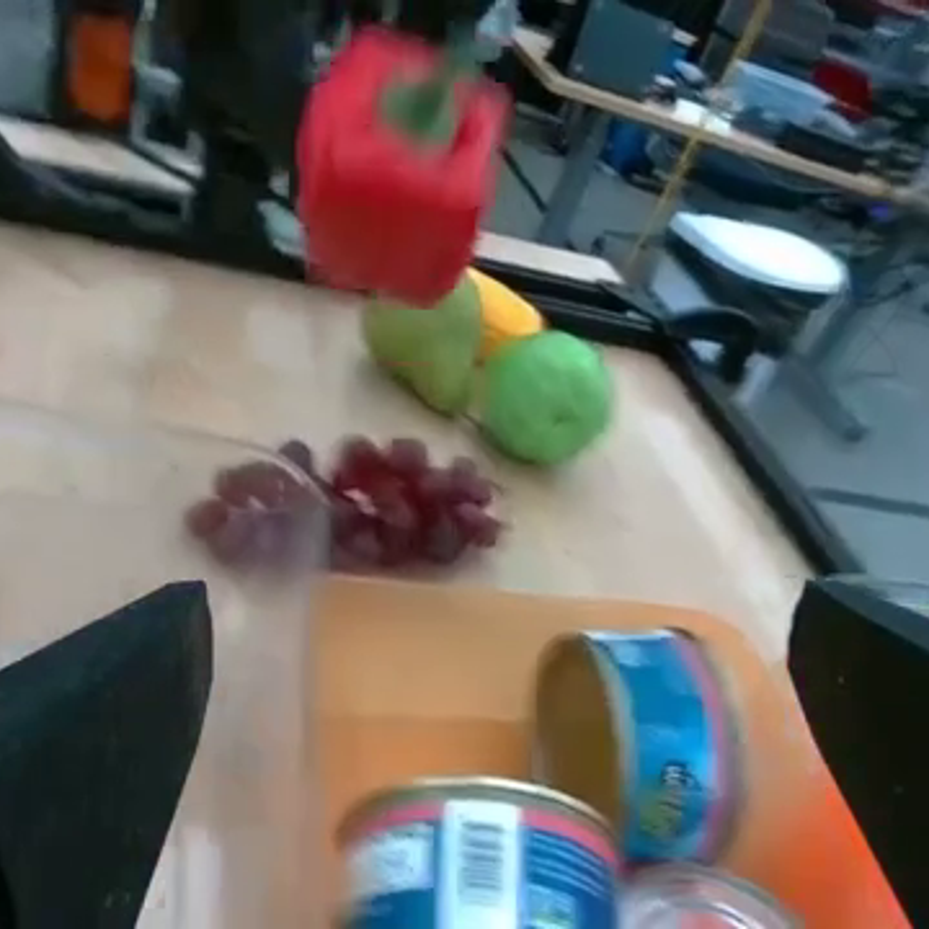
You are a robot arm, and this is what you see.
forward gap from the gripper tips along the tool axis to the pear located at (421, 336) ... 15.7in
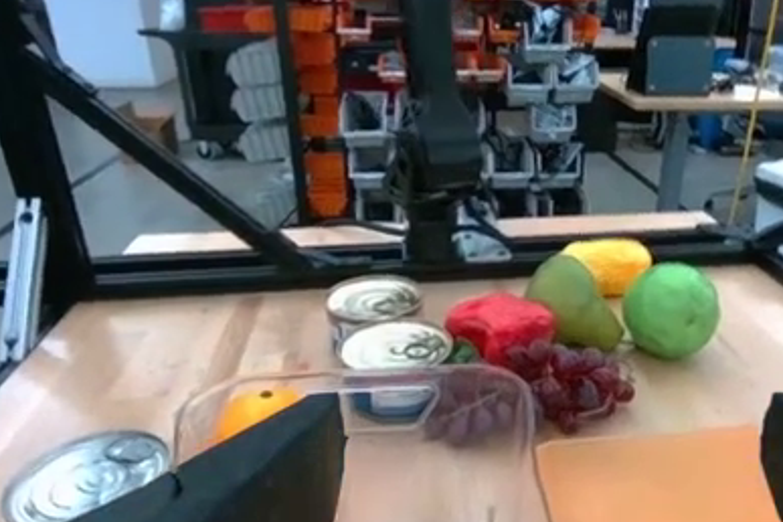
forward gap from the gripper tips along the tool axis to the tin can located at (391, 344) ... 13.7in
